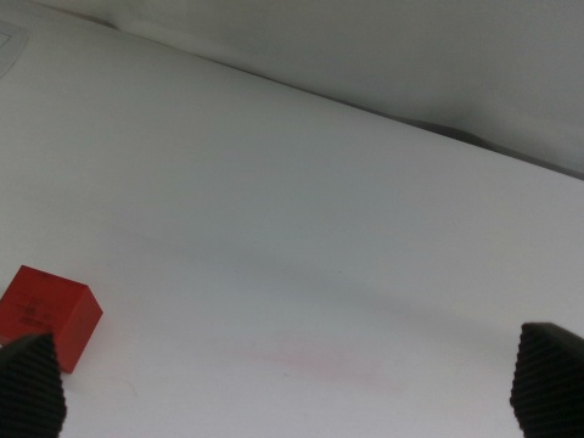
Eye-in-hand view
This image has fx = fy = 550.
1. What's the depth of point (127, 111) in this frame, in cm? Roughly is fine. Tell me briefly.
In camera coordinates, point (127, 111) has a depth of 53 cm.
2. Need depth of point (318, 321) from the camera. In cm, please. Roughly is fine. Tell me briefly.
The depth of point (318, 321) is 43 cm.
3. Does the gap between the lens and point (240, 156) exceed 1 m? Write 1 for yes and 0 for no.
0
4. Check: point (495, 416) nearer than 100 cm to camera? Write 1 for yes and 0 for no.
1
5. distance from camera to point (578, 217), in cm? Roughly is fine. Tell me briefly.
The range from the camera to point (578, 217) is 51 cm.
